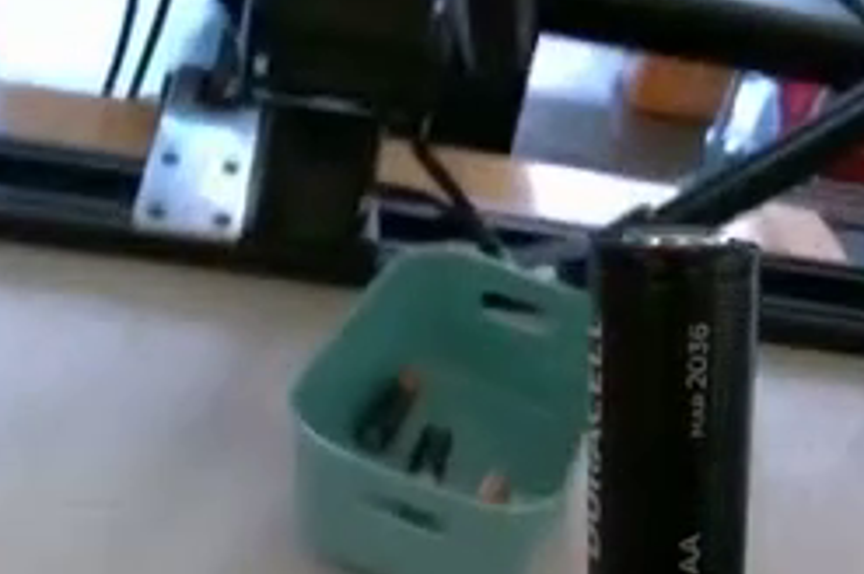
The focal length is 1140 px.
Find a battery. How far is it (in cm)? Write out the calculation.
Pixel: (669, 274)
Opposite edges: (590, 507), (743, 511)
Size in pixels = sqrt((743 - 590)^2 + (511 - 507)^2) = 153 px
True size ≈ 1.3 cm
Distance = focal length * true size / size in pixels = 1140 * 1.3 / 153 = 9.7 cm
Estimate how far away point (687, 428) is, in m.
0.094
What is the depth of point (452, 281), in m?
0.496
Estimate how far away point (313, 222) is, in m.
0.545
